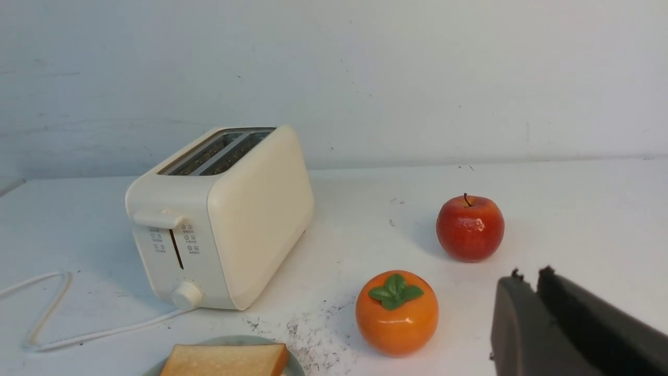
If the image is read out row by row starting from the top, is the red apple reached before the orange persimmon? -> yes
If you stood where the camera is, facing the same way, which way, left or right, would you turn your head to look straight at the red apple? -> right
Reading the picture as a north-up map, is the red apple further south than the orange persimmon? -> no
